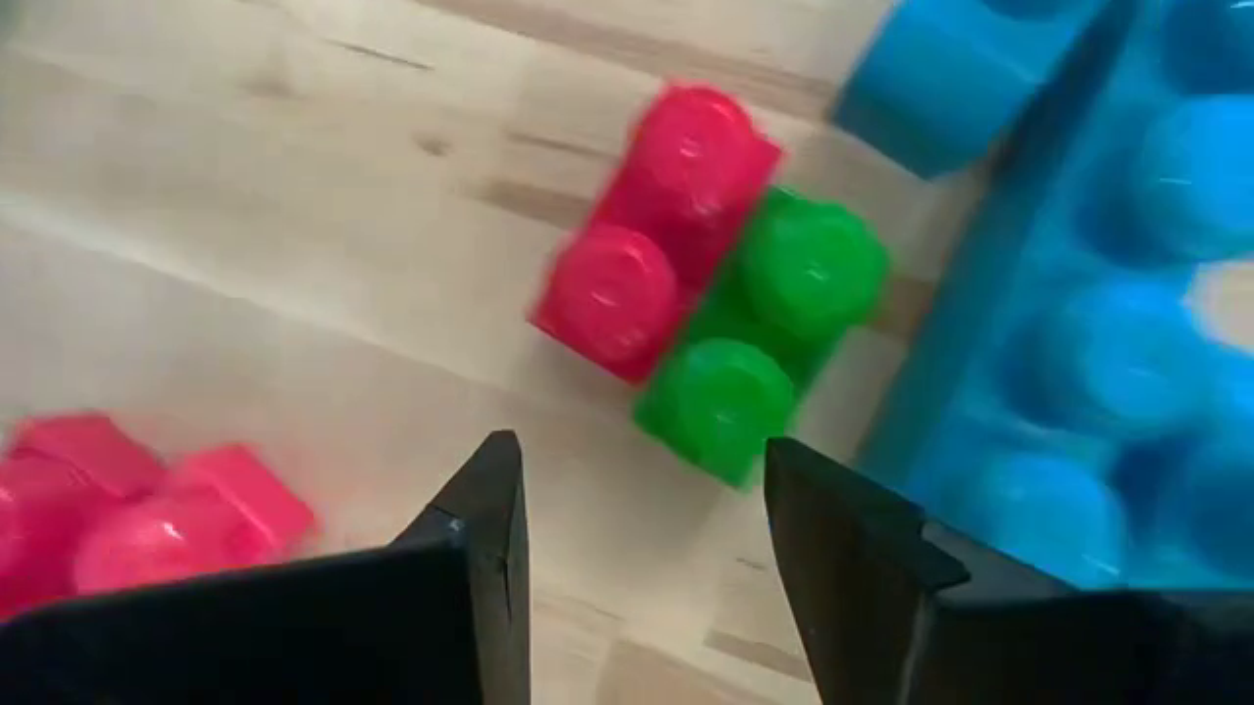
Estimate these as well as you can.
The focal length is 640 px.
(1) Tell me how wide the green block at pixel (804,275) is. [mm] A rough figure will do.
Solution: approximately 27 millimeters
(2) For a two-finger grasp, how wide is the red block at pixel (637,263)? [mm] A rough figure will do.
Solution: approximately 29 millimeters
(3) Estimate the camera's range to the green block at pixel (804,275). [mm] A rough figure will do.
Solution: approximately 120 millimeters
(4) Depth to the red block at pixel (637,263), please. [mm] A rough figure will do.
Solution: approximately 127 millimeters
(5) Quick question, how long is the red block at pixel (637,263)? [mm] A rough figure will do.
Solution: approximately 59 millimeters
